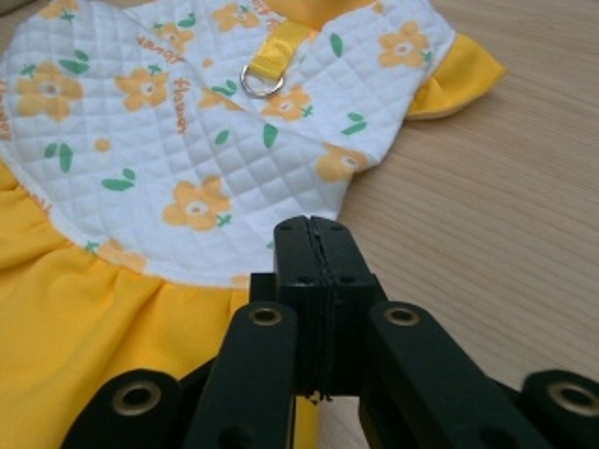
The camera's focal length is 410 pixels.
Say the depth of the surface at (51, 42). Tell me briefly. Depth: 7.7 inches.
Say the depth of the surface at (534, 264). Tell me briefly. Depth: 6.8 inches.
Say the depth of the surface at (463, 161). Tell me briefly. Depth: 8.1 inches.
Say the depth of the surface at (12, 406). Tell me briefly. Depth: 5.1 inches.
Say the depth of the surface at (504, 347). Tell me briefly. Depth: 6.0 inches.
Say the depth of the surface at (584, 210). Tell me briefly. Depth: 7.4 inches.
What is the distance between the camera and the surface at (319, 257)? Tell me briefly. Somewhere near 3.4 inches.
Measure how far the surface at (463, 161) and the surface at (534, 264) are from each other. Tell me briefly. They're about 2.4 inches apart.
